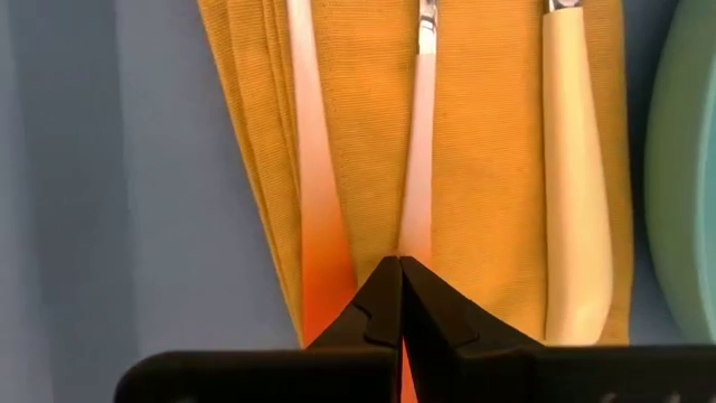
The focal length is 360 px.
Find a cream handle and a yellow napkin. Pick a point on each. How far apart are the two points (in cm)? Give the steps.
Cream handle: at (577, 213), depth: about 11.7 cm
Yellow napkin: at (488, 177), depth: about 11.7 cm
Offset across the image: about 3.2 cm
Depth offset = 11.7 - 11.7 = 0.0 cm
Distance = sqrt(offset across the image^2 + depth offset^2) = sqrt(3.2^2 + 0.0^2) = 3.2 cm
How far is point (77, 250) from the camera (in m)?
0.102
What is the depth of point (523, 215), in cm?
12.3
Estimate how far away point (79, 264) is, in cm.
10.3
